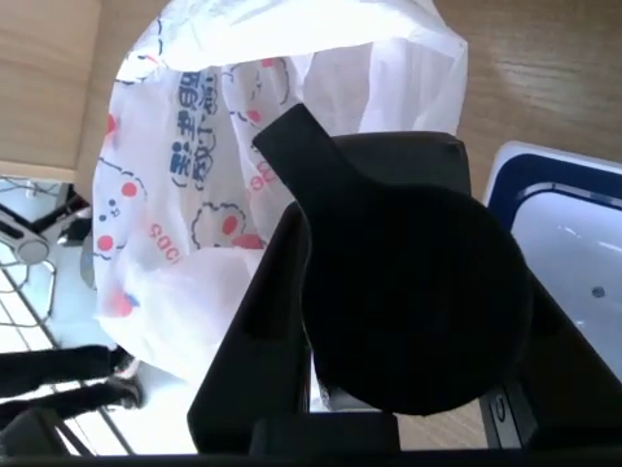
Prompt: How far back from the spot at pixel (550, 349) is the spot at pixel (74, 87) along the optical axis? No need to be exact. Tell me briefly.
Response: Approximately 506 mm.

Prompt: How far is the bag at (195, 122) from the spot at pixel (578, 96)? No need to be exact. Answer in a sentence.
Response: It's about 289 mm.

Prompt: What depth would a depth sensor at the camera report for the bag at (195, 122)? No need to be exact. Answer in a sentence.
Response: I'd estimate 369 mm.

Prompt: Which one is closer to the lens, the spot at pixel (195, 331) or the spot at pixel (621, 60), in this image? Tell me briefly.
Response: The spot at pixel (621, 60), by the look of it.

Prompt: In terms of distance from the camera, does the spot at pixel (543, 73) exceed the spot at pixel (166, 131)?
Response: no

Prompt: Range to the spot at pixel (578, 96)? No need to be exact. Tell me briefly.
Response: 196 mm or so.

